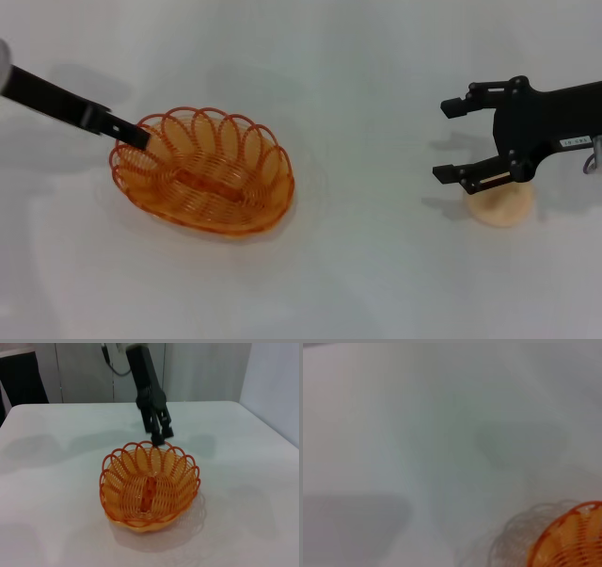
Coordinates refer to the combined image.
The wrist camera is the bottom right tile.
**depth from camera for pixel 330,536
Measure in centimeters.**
Approximately 21.3 centimeters.

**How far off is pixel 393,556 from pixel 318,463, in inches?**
Approximately 3.8 inches.

